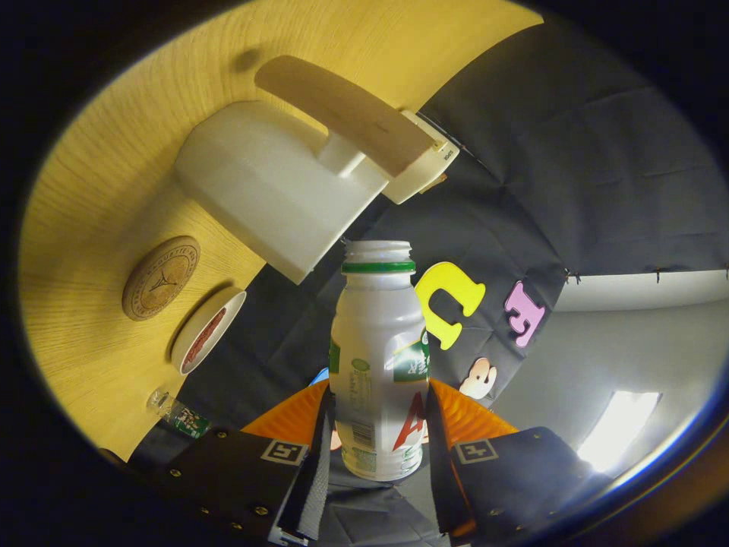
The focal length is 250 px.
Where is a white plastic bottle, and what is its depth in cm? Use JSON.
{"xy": [379, 336], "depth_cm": 10.2}
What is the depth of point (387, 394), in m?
0.102
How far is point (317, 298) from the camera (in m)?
0.696
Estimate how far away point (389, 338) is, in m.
0.102
